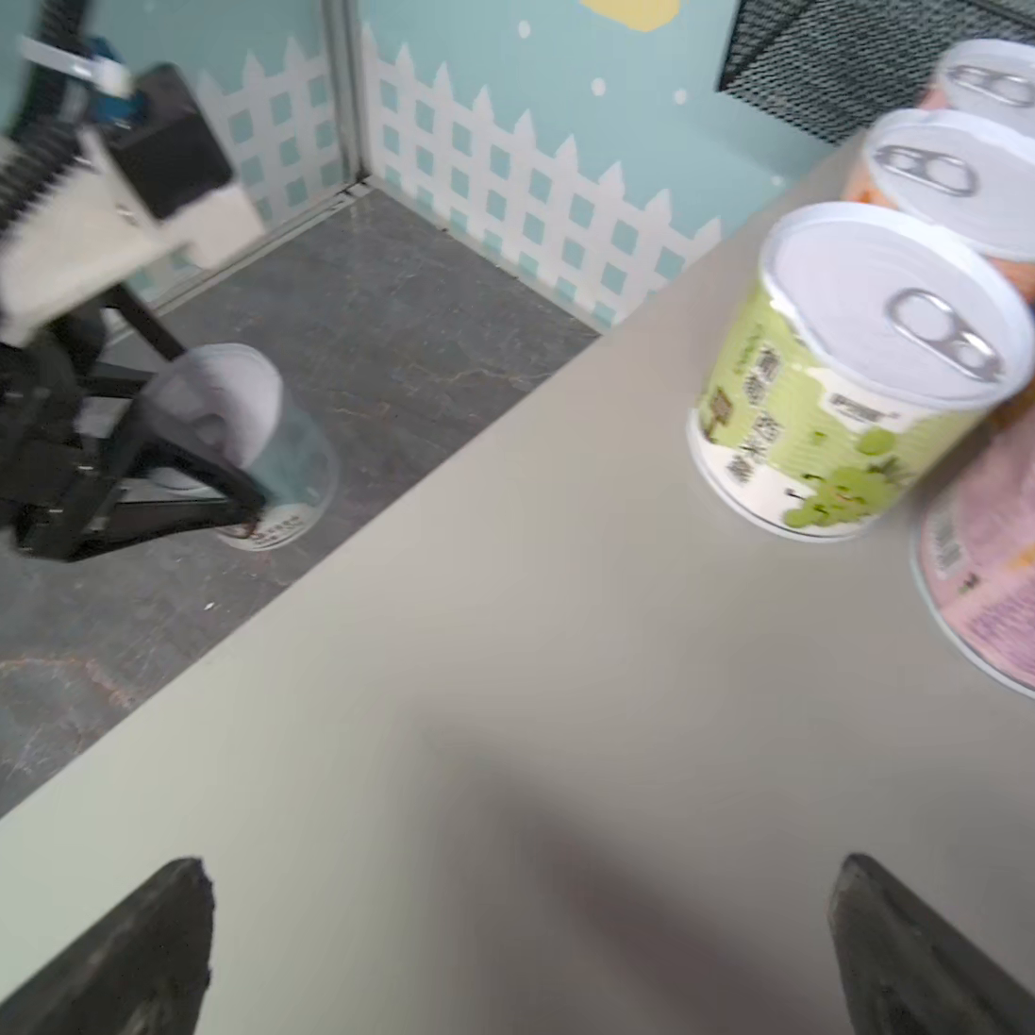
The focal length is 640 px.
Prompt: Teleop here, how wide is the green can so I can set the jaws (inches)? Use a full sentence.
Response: The width across the green can works out to 2.7 in.

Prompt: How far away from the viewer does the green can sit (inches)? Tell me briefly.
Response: The scene depth at the green can is 6.4 in.

